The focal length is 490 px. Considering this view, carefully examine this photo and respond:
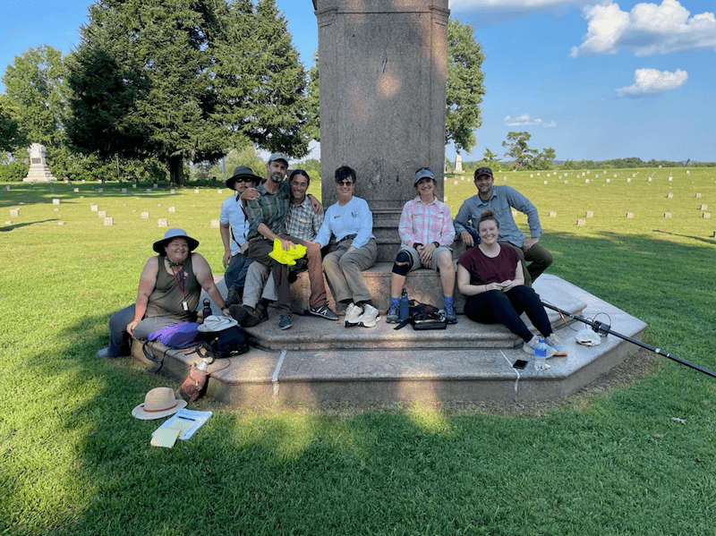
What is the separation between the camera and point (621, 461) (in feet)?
10.5

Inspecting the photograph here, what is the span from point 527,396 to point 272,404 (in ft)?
6.89

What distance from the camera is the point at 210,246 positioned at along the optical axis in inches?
473

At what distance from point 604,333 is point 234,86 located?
36147 mm

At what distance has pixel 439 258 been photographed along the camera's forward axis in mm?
5027

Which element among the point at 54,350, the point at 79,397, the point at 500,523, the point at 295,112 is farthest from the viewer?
the point at 295,112

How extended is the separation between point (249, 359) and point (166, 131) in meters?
32.5

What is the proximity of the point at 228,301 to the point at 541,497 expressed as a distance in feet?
11.9

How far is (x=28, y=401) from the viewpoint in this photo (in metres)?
4.02

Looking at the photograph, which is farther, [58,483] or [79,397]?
[79,397]

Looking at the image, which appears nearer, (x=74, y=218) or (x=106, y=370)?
(x=106, y=370)

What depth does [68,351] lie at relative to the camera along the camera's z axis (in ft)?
16.7

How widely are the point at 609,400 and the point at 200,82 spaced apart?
36.1 m

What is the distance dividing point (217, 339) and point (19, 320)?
3.33 metres

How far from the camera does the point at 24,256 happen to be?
10070mm

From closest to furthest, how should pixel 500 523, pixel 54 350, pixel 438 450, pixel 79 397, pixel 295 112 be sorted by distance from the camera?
1. pixel 500 523
2. pixel 438 450
3. pixel 79 397
4. pixel 54 350
5. pixel 295 112

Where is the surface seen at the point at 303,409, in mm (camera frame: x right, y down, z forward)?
(-436, 1139, 3912)

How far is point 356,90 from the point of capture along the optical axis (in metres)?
5.62

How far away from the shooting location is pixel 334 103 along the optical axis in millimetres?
5707

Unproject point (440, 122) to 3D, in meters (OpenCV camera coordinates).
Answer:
(1.00, -1.75, 5.84)

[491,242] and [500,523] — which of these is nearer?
[500,523]

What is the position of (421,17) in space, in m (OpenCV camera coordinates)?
(0.71, -2.84, 5.50)

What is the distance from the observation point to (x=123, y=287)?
7809mm
